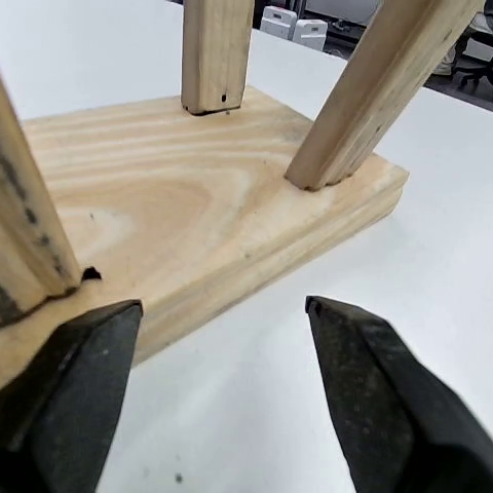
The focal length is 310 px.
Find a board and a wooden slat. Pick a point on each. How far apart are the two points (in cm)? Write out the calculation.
Board: pixel (175, 200), depth ~ 15.0 cm
Wooden slat: pixel (216, 25), depth ~ 18.4 cm
Difference in the image plane ~ 11.3 cm
Depth difference = 18.4 - 15.0 = 3.4 cm
Total distance = sqrt(difference in the image plane**2 + depth difference**2) = sqrt(11.3**2 + 3.4**2) = 11.8 cm
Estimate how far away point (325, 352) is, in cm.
8.9
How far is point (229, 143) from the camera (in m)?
0.196
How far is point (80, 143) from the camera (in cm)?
17.8
